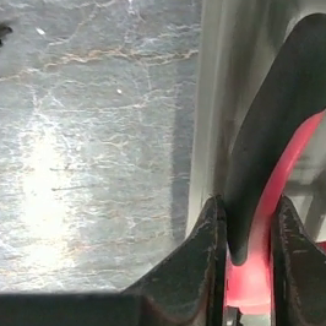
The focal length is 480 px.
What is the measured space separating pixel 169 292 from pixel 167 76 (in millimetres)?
91

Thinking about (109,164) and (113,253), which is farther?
(113,253)

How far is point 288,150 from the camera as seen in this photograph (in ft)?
0.351

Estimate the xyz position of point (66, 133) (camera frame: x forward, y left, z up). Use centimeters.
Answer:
(17.4, 3.2, 1.0)

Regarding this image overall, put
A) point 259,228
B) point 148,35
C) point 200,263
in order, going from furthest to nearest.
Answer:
1. point 148,35
2. point 259,228
3. point 200,263

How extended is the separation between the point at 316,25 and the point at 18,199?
0.461 feet

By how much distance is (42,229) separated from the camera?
0.686 feet

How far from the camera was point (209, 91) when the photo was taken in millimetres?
160

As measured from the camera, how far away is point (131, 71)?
156 mm

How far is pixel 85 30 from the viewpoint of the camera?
147mm

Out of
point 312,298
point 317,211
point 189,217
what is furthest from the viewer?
point 189,217

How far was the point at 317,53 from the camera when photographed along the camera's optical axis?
0.304 ft

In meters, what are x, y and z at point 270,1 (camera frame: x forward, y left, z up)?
(0.135, -0.031, 0.047)

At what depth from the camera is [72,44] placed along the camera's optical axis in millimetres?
150

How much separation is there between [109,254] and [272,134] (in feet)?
0.436

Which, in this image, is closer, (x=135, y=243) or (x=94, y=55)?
(x=94, y=55)

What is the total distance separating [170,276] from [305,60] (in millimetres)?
50

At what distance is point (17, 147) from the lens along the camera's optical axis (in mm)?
179

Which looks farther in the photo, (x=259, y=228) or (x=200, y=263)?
(x=259, y=228)

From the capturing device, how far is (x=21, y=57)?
15.4cm

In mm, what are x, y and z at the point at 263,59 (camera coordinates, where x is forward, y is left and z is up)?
(147, -31, 32)

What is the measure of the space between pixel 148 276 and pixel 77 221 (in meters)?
0.119

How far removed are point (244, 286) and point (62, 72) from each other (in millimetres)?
86
